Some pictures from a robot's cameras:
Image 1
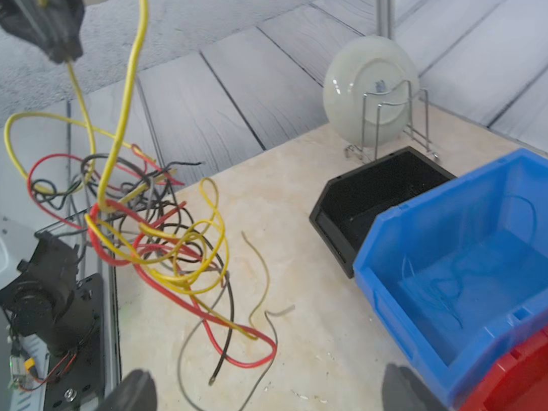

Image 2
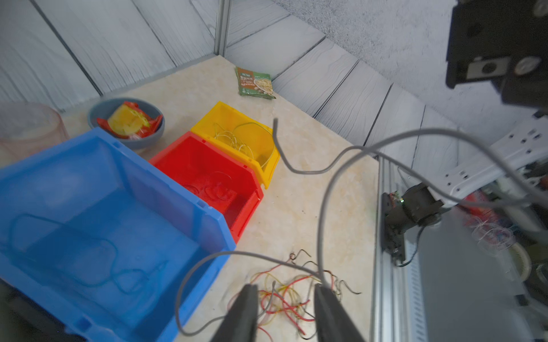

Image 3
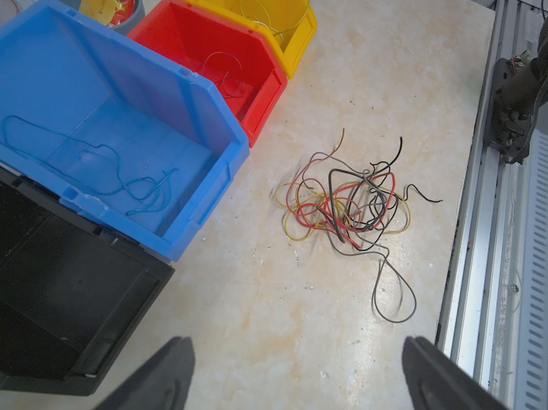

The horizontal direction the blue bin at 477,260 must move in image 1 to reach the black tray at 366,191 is left.
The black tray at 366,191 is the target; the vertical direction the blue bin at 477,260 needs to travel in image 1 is up.
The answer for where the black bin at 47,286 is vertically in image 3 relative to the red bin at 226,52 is down.
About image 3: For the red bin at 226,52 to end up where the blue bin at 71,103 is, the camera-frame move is 18.1 centimeters to the left, 8.2 centimeters down and 3.9 centimeters back.
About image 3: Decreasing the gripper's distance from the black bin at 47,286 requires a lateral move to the left.
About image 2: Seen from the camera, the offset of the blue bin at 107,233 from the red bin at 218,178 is 12.9 centimeters to the left, 7.6 centimeters down and 11.1 centimeters back.
